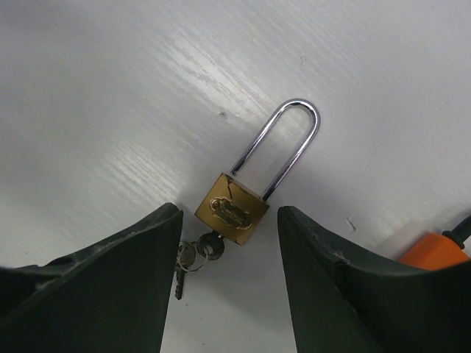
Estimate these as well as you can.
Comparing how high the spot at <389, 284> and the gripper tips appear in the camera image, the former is lower.
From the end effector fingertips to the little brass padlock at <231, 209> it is 0.5 centimetres.
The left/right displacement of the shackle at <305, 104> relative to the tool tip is 3.9 centimetres right.
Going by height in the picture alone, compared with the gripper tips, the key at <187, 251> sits lower.
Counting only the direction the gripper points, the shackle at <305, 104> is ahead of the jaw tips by 4.0 centimetres.
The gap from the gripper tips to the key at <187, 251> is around 3.3 centimetres.
